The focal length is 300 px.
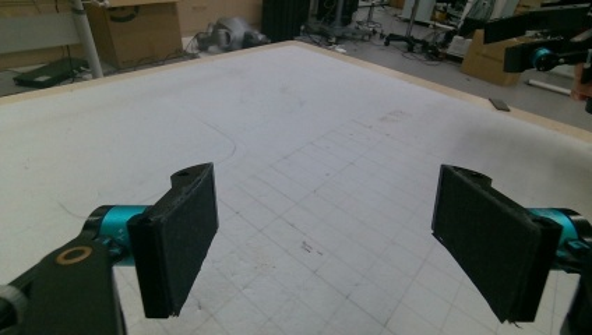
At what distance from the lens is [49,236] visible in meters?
0.19

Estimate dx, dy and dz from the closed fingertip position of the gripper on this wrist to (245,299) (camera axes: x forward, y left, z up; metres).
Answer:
(0.054, 0.038, -0.067)

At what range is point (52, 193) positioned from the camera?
218 millimetres

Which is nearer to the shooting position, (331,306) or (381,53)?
(331,306)

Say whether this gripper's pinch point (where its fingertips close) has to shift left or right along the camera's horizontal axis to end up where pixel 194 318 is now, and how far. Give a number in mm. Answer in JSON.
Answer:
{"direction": "left", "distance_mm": 62}

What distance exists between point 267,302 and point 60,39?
1.91 m

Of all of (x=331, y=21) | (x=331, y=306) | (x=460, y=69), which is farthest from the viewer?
(x=331, y=21)

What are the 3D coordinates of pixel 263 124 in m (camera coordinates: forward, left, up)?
(0.327, 0.034, 0.045)

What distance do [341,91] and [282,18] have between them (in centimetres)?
269.2

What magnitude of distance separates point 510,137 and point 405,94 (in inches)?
5.68

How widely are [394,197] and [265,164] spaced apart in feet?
0.37

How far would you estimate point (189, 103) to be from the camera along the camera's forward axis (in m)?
0.35

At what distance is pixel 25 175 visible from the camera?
0.23m

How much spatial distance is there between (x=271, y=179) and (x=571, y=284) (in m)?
0.22

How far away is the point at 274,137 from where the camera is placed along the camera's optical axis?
0.31m

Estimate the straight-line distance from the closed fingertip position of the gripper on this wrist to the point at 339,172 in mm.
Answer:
161

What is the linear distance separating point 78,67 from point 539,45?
2.39 meters

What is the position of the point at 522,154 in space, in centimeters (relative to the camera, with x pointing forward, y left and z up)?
(33.2, -25.2, 1.3)

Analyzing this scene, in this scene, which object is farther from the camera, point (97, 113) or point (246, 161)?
point (97, 113)

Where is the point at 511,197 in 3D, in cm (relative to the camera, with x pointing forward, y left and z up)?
(26.6, -19.2, -2.8)

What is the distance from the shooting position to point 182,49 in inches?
91.95

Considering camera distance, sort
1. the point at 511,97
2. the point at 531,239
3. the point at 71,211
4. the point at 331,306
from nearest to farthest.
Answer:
the point at 531,239 → the point at 331,306 → the point at 71,211 → the point at 511,97

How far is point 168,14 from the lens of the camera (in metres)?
2.13

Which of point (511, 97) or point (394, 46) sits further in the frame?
point (394, 46)

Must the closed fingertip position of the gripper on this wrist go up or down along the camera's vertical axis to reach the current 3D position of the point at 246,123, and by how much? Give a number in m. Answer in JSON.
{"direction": "up", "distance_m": 0.053}

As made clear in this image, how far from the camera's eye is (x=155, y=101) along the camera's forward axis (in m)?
0.35

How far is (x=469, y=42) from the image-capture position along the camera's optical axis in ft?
9.23
